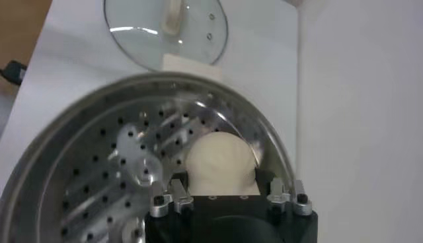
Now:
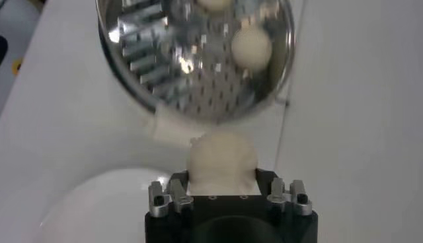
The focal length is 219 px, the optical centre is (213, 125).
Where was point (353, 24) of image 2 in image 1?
[362, 124]
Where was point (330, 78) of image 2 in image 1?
[344, 189]
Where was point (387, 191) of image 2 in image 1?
out of view
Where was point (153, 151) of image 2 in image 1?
out of view
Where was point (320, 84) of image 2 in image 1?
[332, 191]
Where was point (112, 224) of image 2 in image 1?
out of view
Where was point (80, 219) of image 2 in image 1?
out of view
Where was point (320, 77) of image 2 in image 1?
[331, 183]
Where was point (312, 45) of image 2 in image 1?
[315, 136]
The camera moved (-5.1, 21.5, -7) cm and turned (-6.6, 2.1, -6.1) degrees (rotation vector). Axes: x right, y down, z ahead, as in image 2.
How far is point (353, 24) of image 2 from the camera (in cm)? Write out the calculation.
In image 1: (362, 124)
Lens distortion: small
With the camera's turn undone = (362, 124) rotated by (6.6, -2.1, 6.1) degrees = (352, 114)
Parallax in y = 114 − 24 = 90 px
Pixels from centre = 114 − 125 = -11 px
Depth = (focal length × move down − pixels from centre × move ahead) / parallax = (219 × 21.5 − (-11) × (-7)) / 90 = (4708.5 − 77) / 90 = 4631.5 / 90 = 51.5 cm
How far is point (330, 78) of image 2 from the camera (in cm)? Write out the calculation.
In image 1: (344, 189)
Lens distortion: small
With the camera's turn undone = (344, 189) rotated by (6.6, -2.1, 6.1) degrees = (324, 174)
Parallax in y = 174 − 78 = 96 px
Pixels from centre = 174 − 125 = 49 px
Depth = (focal length × move down − pixels from centre × move ahead) / parallax = (219 × 21.5 − 49 × (-7)) / 96 = (4708.5 − (-343)) / 96 = 5051.5 / 96 = 52.6 cm
